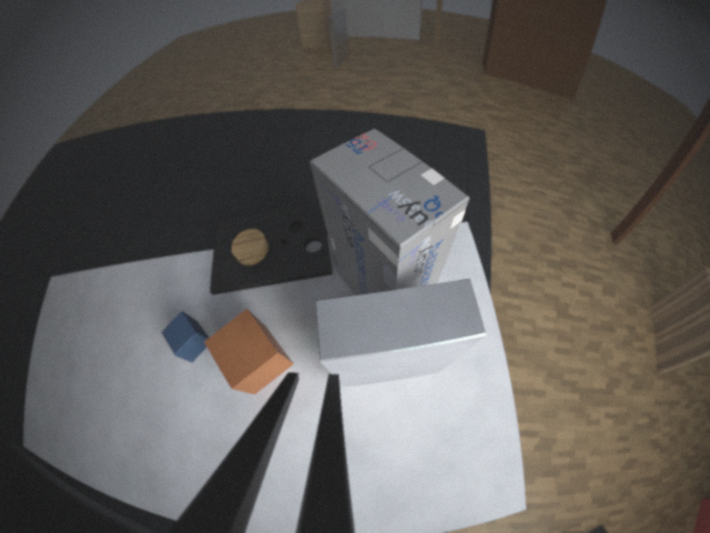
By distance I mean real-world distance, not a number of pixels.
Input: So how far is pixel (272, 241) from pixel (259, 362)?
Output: Around 14.8 cm
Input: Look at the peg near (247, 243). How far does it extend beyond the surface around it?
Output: Around 1.2 cm
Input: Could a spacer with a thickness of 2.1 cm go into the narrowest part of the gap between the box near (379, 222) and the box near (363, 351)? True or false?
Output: False
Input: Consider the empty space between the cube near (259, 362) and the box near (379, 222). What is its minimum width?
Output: Around 8.7 cm
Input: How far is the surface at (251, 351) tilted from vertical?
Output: Around 90 deg
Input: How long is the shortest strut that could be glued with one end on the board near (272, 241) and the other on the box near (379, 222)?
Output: Around 0.6 cm
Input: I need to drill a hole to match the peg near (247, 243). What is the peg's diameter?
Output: Around 3.9 cm
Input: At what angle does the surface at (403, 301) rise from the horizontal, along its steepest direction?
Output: Around 0 deg
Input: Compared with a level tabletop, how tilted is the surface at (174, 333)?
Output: Around 0 deg
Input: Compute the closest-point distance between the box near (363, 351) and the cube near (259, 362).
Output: Around 4.6 cm
